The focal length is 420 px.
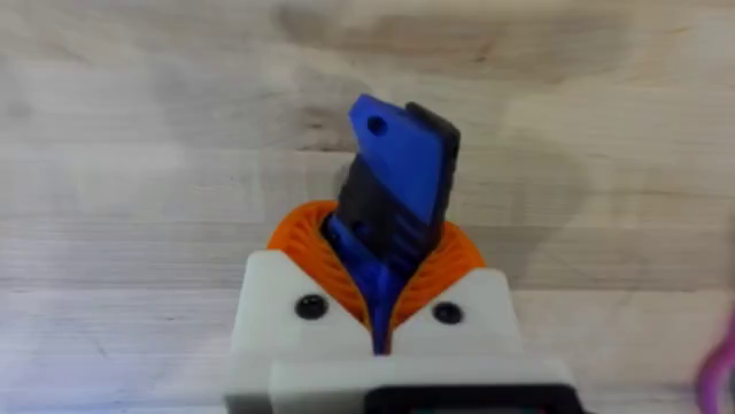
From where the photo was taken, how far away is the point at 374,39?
25.2cm

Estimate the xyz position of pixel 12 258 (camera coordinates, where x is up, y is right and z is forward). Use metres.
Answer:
(-0.037, -0.231, 0.268)

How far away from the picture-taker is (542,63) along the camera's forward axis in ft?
0.853

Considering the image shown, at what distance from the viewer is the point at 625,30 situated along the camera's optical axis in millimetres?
258

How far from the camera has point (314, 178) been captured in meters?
0.269

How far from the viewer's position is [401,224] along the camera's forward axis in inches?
6.07

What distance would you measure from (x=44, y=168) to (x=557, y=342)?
0.360 m

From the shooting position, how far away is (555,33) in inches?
10.09

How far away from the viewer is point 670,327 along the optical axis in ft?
1.005

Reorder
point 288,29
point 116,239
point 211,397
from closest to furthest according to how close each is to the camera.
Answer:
point 288,29, point 116,239, point 211,397

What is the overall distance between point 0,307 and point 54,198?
0.085 metres

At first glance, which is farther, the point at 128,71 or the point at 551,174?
the point at 551,174

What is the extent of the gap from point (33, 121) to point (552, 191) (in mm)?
327

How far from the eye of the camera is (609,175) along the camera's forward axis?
0.279 m

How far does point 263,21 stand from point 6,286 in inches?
9.37

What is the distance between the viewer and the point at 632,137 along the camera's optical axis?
0.900 ft

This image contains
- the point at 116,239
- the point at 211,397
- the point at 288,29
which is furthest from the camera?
the point at 211,397

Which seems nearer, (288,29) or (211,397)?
(288,29)

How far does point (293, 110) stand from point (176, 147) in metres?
0.076

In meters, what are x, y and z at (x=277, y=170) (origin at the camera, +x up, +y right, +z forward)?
(0.019, -0.060, 0.267)

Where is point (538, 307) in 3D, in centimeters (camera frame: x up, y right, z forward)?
(-7.6, 11.7, 29.7)

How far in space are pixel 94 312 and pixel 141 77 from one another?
6.20 inches

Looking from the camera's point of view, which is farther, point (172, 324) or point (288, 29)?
point (172, 324)
